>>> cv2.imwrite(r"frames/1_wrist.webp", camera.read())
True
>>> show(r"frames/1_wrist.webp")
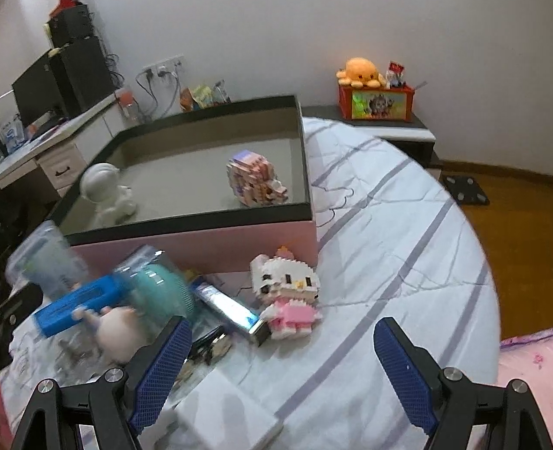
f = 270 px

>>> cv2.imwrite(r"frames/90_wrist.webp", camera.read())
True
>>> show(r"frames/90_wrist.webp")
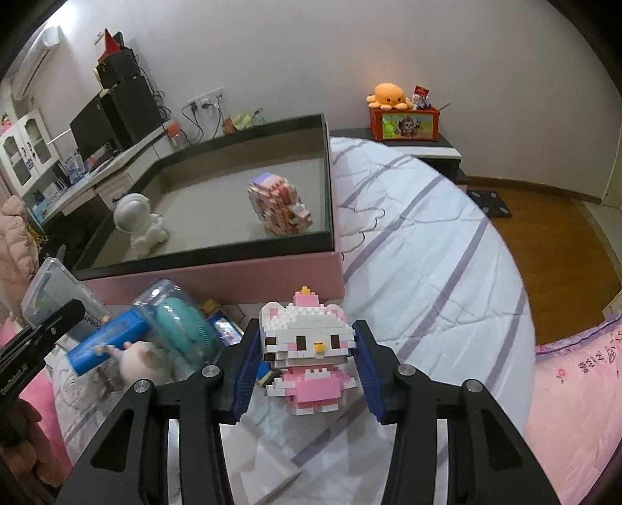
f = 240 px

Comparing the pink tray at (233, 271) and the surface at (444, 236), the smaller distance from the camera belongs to the pink tray at (233, 271).
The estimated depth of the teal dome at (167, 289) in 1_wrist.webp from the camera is 6.1 in.
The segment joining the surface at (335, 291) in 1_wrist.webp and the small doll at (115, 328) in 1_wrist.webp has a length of 6.0 in.
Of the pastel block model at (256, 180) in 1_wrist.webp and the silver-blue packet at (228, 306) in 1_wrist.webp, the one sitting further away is the pastel block model.
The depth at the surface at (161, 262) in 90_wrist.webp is 5.6 in.
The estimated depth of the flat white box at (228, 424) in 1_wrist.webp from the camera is 4.2 in.
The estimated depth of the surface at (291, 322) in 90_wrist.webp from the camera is 3.8 in.
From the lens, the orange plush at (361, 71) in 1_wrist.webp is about 36.8 in away.
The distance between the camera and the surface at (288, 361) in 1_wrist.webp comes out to 5.7 in.
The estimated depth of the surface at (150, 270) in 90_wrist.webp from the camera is 5.9 in.
